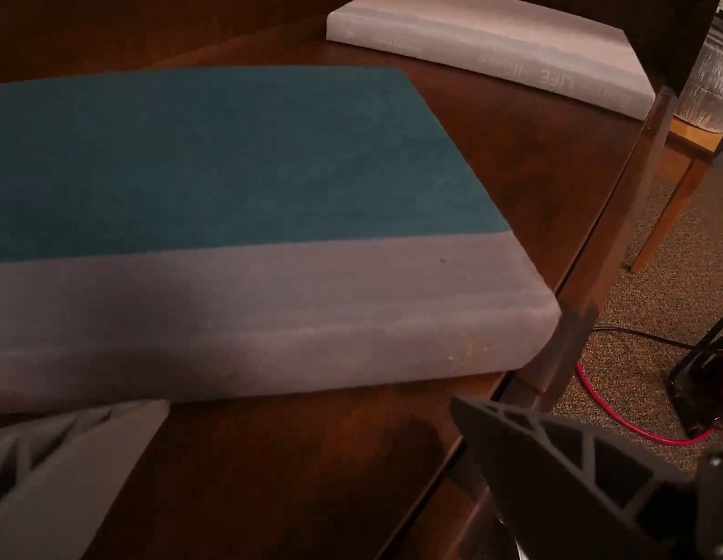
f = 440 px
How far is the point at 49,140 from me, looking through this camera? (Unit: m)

Roughly 0.137 m.

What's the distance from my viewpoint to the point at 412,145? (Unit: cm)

Maybe 16.1 cm.

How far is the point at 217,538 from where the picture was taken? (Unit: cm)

The camera is 9.6 cm from the point at 217,538.

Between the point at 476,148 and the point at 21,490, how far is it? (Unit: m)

That's roughly 0.238 m.

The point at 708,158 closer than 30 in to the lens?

Nope

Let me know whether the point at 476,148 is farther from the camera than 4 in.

Yep

